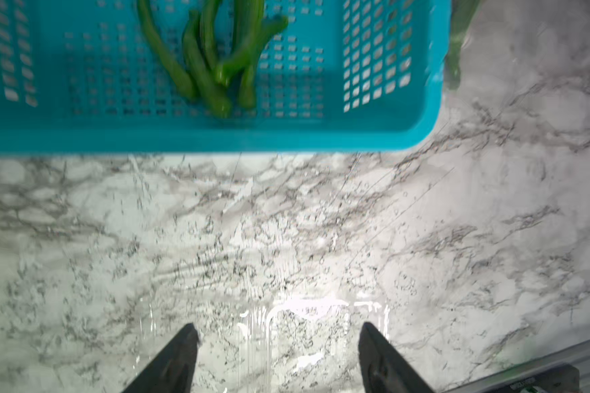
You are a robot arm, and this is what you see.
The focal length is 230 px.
To be level with the basket located at <188, 140>, the gripper must still advance 7.8 centimeters.
To line the gripper up with the basket located at <188, 140>, it should move 5.1 centimeters to the left and 5.9 centimeters up.
